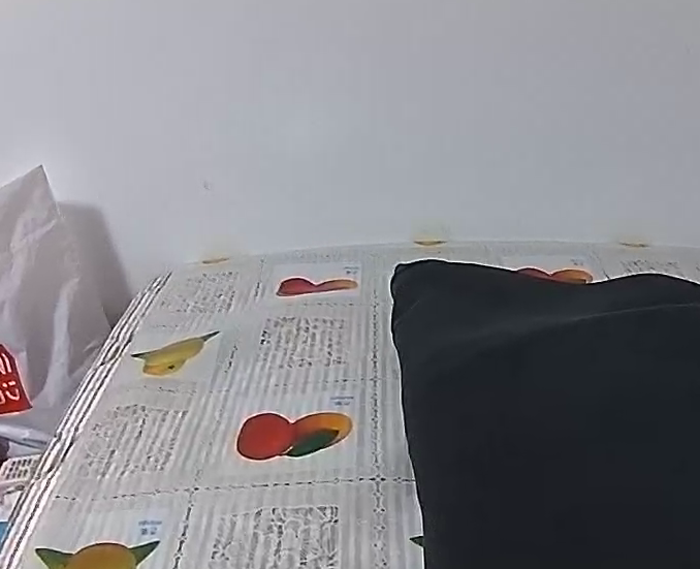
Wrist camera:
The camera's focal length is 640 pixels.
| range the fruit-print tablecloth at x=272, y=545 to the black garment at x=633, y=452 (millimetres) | 213 |
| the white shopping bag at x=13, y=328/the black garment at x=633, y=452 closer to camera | black garment |
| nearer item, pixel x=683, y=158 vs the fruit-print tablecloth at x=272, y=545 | fruit-print tablecloth at x=272, y=545 |
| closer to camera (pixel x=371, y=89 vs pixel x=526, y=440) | pixel x=526, y=440 |
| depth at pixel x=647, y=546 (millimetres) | 258 |
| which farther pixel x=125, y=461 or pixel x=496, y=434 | pixel x=125, y=461 |
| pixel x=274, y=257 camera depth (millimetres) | 783 |
